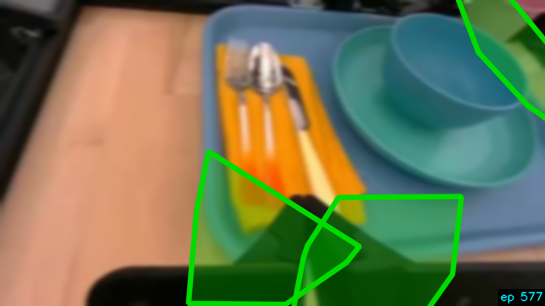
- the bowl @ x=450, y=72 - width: 14.1 cm
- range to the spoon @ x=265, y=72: 32.6 cm
